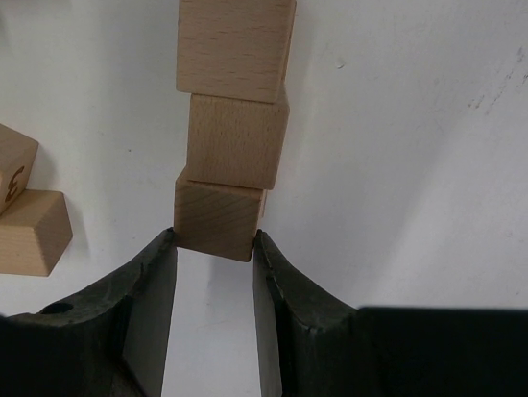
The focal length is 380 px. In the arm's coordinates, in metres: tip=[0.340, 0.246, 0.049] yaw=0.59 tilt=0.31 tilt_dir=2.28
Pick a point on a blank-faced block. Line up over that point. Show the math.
Blank-faced block: pixel (25, 243)
Going straight down, the gripper lands at: (215, 238)
Offset right in the picture ≈ -0.085 m
Offset up in the picture ≈ -0.013 m
Picture right, in the arm's axes = (cos(yaw), sin(yaw)) = (cos(0.59), sin(0.59)) = (0.831, 0.556)
Picture up, in the arm's axes = (-sin(yaw), cos(yaw)) = (-0.556, 0.831)
Move = offset right * picture right + offset up * picture up = -0.085 * (0.831, 0.556) + (-0.013) * (-0.556, 0.831) = (-0.063, -0.058) m
Goal = tip + move = (0.340, 0.246) + (-0.063, -0.058) = (0.277, 0.188) m
Distance to move = sqrt((-0.063)^2 + (-0.058)^2) = 0.086 m
Lined up before moving (within 0.02 m)? 0.086 >= 0.02, so no
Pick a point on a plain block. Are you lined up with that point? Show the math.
Plain block: pixel (236, 136)
Going straight down, the gripper lands at: (215, 238)
Offset right in the picture ≈ 0.009 m
Offset up in the picture ≈ 0.047 m
Picture right, in the arm's axes = (cos(yaw), sin(yaw)) = (cos(0.59), sin(0.59)) = (0.831, 0.556)
Picture up, in the arm's axes = (-sin(yaw), cos(yaw)) = (-0.556, 0.831)
Move = offset right * picture right + offset up * picture up = 0.009 * (0.831, 0.556) + 0.047 * (-0.556, 0.831) = (-0.019, 0.044) m
Goal = tip + move = (0.340, 0.246) + (-0.019, 0.044) = (0.321, 0.290) m
Distance to move = sqrt((-0.019)^2 + 0.044^2) = 0.048 m
Lined up (within 0.02 m)? 0.048 >= 0.02, so no
